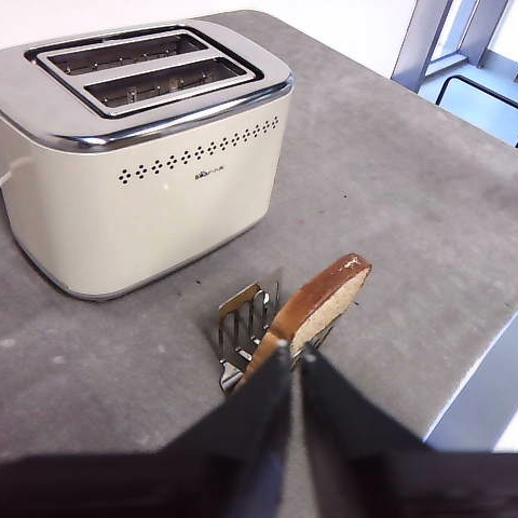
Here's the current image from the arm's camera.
If the two vertical halves of the frame changed places, would the toaster be found to the right of the centre line? Answer in JSON. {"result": "yes"}
Suppose the toaster gets flicked horizontally so it leaves the picture as soon as possible. Does it go right or left? Answer in JSON. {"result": "left"}
